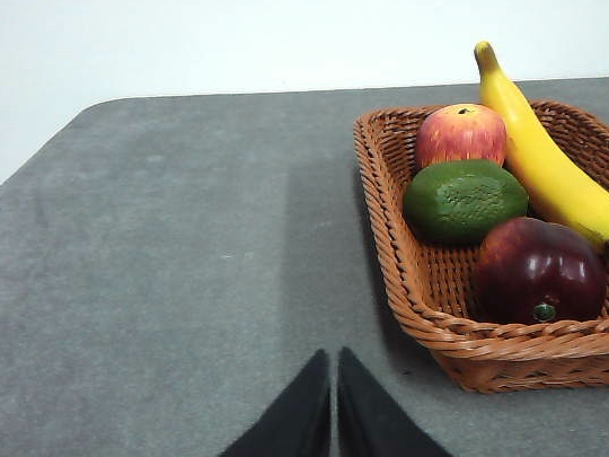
[request] Now find how far the dark green fruit located at 464,201 is from the red apple located at 461,135.
[reply] 6.7 cm
[request] Which is nearest the camera out of the wicker basket located at 495,348 and the dark green fruit located at 464,201?
[reply] The wicker basket
[request] Please tell me the depth of the red apple located at 461,135 as seen from the camera.
[reply] 36.5 cm
[request] Checking: how far is the banana located at 546,161 from the plum located at 539,270?
[reply] 14.4 cm
[request] Give me the depth of the plum located at 539,270.
[reply] 24.7 cm
[request] Tell me which of the surface at 494,158 and the surface at 421,327 sits nearer to the lens.
[reply] The surface at 421,327
